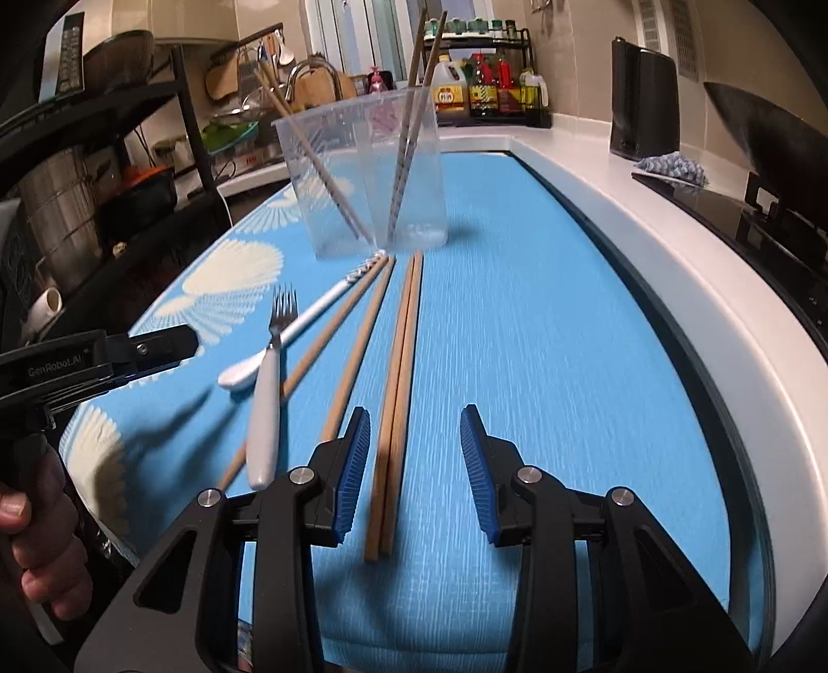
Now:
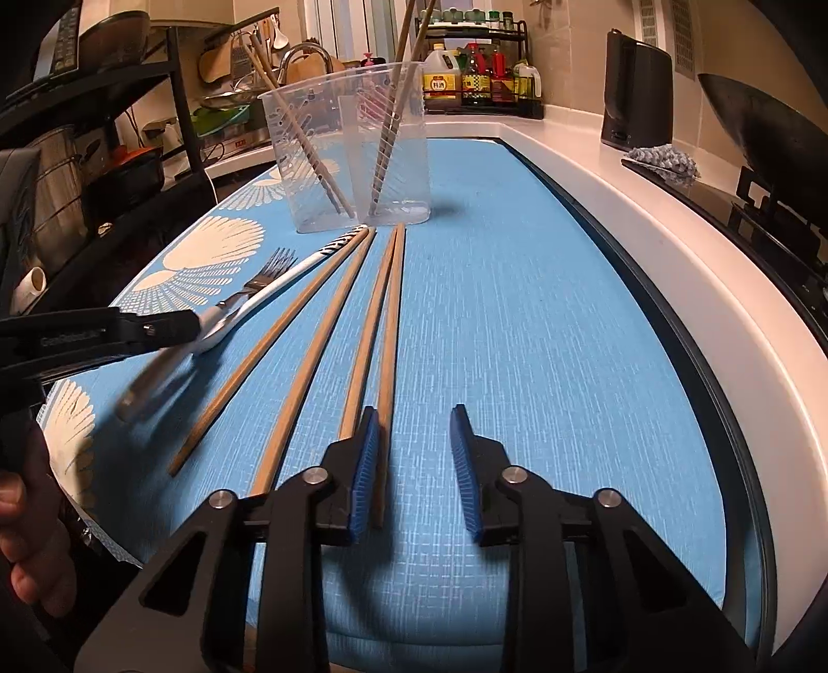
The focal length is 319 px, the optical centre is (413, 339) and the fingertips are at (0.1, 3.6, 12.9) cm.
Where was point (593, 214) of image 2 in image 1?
[604, 231]
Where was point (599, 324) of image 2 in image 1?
[612, 349]
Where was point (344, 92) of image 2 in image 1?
[357, 116]
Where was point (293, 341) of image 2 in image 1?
[323, 377]
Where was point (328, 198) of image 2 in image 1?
[346, 223]
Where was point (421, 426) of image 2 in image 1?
[448, 459]
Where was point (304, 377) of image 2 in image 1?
[337, 414]
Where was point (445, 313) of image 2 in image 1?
[468, 344]
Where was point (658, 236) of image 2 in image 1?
[665, 256]
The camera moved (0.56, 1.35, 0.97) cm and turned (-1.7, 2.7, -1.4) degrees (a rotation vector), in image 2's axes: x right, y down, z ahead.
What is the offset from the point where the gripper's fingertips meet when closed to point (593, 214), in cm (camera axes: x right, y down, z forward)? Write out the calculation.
In image 1: (604, 231)
Lens distortion: too large to triangulate
Depth ≈ 24.7 cm
Right of the camera ≈ 16.8 cm
Down from the camera ≈ -11.7 cm
Offset = (right, down, depth) - fingertips = (16.8, -11.7, 24.7) - (0.1, 3.6, 12.9) = (16.7, -15.3, 11.8) cm
Between the fingers? no
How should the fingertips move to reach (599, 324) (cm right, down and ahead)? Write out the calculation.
In image 1: (612, 349)
Lens distortion: too large to triangulate
Depth ≈ 17.2 cm
Right of the camera ≈ 11.4 cm
Down from the camera ≈ -0.9 cm
Offset = (right, down, depth) - fingertips = (11.4, -0.9, 17.2) - (0.1, 3.6, 12.9) = (11.3, -4.5, 4.3) cm
Between the fingers? no
